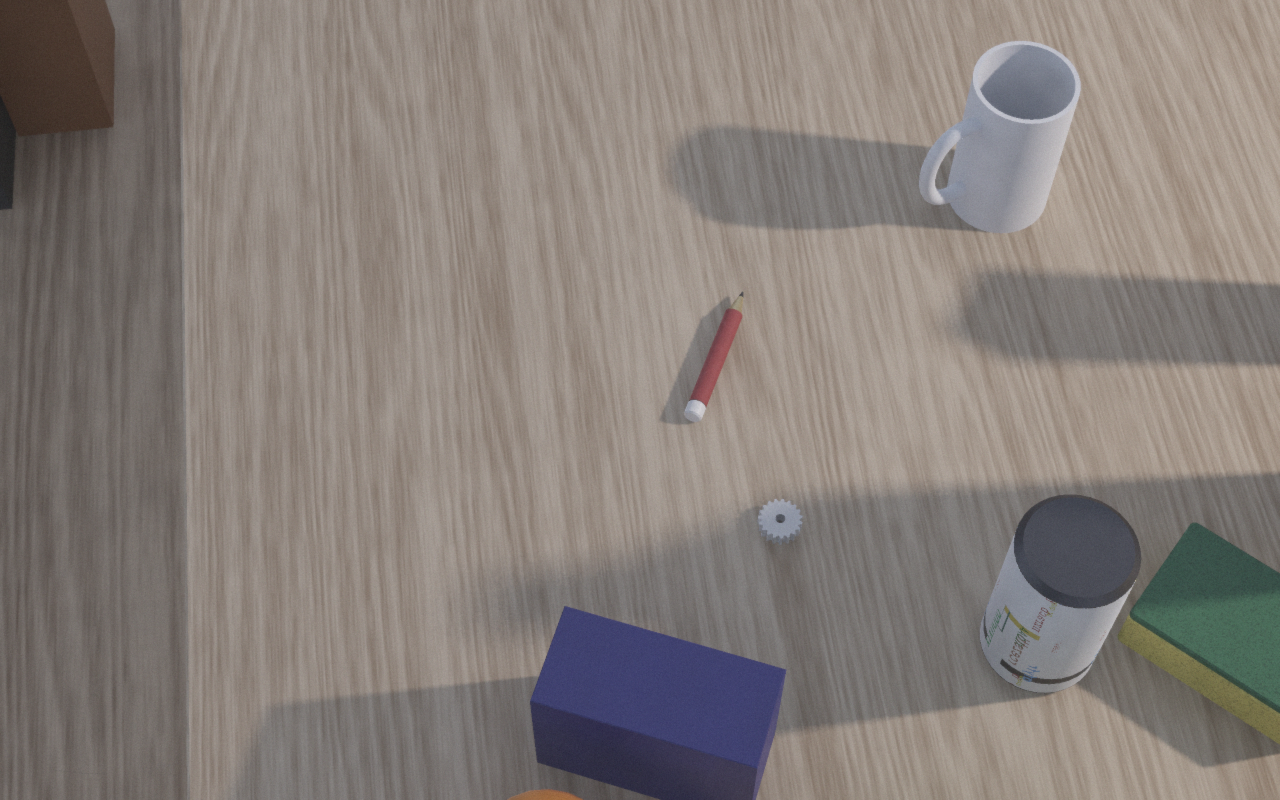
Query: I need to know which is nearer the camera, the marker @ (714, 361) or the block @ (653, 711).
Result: The block.
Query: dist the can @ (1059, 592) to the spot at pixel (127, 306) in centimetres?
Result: 134.0 cm.
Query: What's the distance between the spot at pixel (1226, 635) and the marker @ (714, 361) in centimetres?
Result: 34.1 cm.
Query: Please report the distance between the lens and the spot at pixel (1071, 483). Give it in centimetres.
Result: 115.3 cm.
